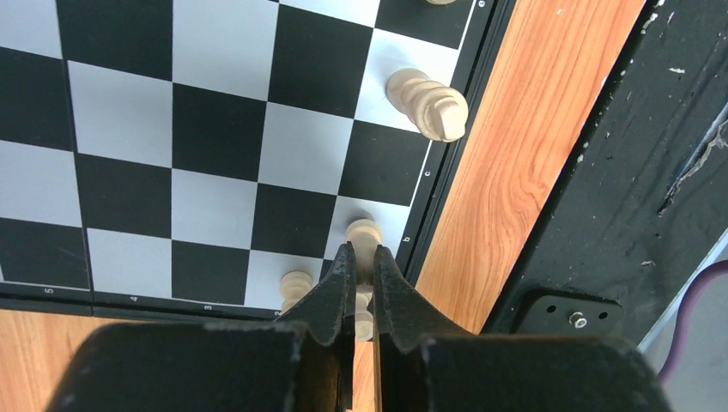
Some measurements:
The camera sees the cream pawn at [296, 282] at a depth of 18.1 centimetres.
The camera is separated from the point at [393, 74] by 14.8 centimetres.
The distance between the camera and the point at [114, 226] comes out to 16.4 centimetres.
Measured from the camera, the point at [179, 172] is 15.6 centimetres away.
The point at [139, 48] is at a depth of 13.4 centimetres.
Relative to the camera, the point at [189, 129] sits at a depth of 14.9 centimetres.
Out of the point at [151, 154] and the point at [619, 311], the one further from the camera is the point at [619, 311].
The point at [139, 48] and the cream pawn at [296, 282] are 11.6 centimetres apart.
